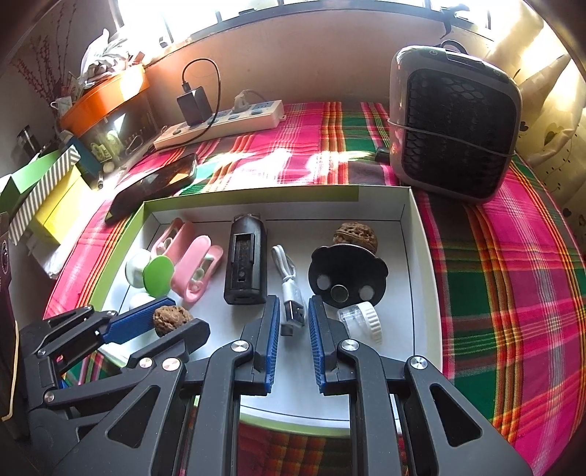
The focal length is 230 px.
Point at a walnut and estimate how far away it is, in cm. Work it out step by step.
Pixel: (355, 233)
Opposite edges: (336, 230), (377, 241)
Span in pixels = sqrt((377 - 336)^2 + (241 - 230)^2) = 42 px
Physical span: about 2.7 cm
Distance = focal length * physical span / span in pixels = 230 * 2.7 / 42 = 14.8 cm
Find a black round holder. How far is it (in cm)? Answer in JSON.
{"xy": [347, 275], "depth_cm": 12.4}
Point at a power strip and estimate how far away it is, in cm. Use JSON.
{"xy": [261, 116], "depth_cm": 29.7}
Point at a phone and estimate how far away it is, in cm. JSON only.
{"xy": [175, 175], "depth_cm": 25.7}
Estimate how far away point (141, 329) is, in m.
0.119
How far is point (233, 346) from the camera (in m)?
0.078
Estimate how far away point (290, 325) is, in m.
0.126
